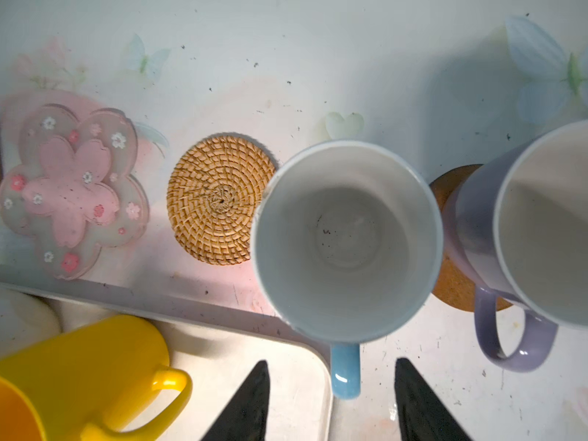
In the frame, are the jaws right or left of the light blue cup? Left
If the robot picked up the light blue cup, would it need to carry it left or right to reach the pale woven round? Left
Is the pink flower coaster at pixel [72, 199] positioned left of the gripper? Yes
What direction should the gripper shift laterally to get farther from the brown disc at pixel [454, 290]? Left
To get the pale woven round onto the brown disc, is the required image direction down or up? Down
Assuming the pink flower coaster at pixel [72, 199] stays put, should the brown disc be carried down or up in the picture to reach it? Up
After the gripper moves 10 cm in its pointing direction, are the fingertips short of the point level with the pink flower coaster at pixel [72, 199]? Yes
